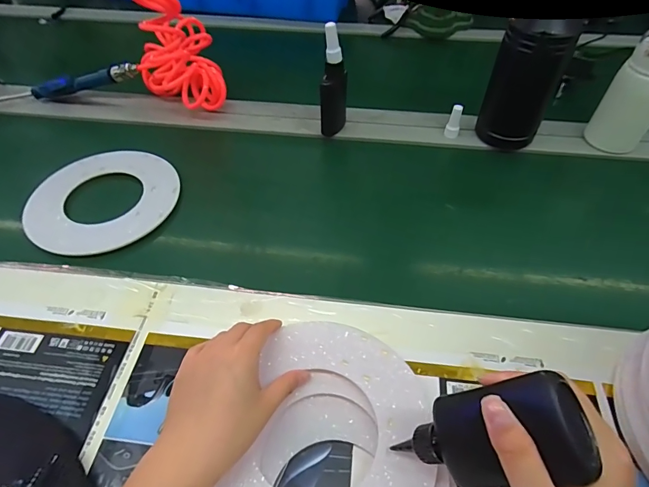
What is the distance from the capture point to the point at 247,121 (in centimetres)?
66.2

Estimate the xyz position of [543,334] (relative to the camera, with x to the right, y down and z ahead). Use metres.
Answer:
(0.226, 0.093, 0.421)

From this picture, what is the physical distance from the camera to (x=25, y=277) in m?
0.457

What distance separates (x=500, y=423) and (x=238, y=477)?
0.198 metres

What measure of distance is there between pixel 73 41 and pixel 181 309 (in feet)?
4.140

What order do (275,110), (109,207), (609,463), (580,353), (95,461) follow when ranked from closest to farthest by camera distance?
1. (609,463)
2. (95,461)
3. (580,353)
4. (109,207)
5. (275,110)

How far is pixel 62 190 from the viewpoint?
551 mm

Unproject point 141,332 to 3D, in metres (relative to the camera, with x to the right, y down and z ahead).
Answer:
(-0.189, 0.092, 0.421)

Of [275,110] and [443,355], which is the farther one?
[275,110]

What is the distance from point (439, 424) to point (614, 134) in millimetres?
563

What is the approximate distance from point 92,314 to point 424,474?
36.1cm

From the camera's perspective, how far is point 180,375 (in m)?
0.330

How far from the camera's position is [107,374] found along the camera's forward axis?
39.3cm

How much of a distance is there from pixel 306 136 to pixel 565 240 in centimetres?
52.1

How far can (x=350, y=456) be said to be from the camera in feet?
1.147

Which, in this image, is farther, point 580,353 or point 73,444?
point 580,353

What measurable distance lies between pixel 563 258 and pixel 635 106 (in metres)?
0.308

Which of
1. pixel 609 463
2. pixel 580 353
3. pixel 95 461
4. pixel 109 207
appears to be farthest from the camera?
pixel 109 207

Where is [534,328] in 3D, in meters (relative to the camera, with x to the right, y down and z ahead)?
(0.217, 0.088, 0.421)

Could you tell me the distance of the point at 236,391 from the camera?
0.980 ft

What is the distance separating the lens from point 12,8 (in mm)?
986

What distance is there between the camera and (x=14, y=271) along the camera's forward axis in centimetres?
45.8

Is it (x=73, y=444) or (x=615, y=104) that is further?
(x=615, y=104)
